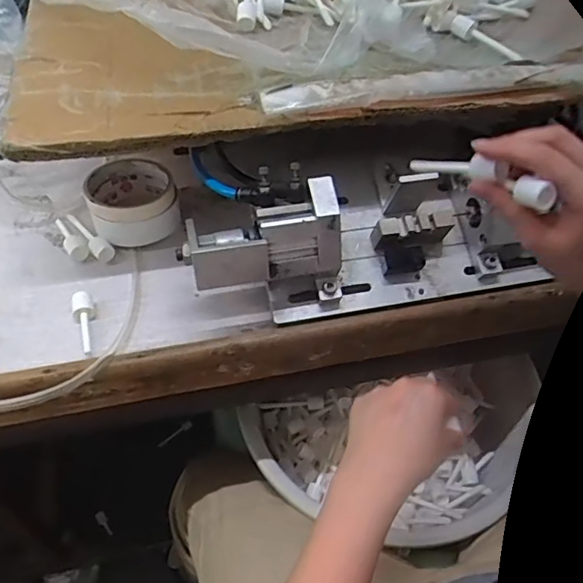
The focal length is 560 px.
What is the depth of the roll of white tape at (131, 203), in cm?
56.8
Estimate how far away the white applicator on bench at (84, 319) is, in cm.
49.6
